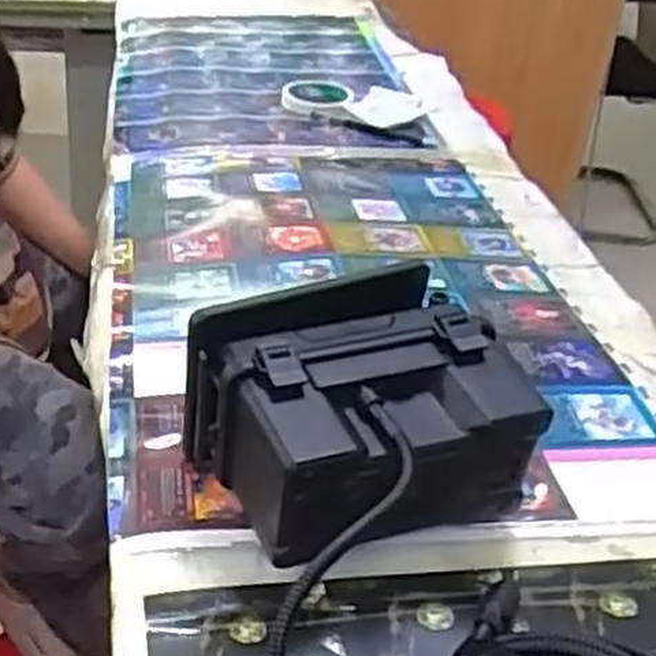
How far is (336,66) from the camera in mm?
1350

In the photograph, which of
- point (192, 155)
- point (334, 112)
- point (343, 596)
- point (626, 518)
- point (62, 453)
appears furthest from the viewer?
point (334, 112)

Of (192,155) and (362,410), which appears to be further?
(192,155)

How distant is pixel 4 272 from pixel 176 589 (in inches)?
25.07

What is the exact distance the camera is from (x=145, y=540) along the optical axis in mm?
548

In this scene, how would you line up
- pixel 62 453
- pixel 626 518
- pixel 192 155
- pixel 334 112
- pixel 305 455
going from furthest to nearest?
pixel 334 112 > pixel 192 155 > pixel 62 453 > pixel 626 518 > pixel 305 455

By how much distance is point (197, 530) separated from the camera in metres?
0.56

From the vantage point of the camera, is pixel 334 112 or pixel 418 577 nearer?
pixel 418 577

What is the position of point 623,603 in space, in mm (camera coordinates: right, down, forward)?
(159, 151, 545)

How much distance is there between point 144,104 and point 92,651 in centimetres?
65.9

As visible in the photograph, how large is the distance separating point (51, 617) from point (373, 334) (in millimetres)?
694

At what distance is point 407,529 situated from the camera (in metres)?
0.57

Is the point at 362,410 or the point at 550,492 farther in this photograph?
the point at 550,492

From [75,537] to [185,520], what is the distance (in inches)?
14.03

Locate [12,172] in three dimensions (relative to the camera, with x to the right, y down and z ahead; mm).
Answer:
(-396, -197, 1165)

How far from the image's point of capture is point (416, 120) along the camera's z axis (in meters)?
1.14

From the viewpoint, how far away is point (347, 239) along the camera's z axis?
2.844 feet

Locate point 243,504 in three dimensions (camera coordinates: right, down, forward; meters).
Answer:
(-0.051, 0.109, 0.576)

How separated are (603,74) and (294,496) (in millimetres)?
2072

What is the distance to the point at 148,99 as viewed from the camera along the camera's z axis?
1.18 meters

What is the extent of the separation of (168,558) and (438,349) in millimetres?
197

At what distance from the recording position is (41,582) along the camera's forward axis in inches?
42.16

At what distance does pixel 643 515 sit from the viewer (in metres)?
0.61
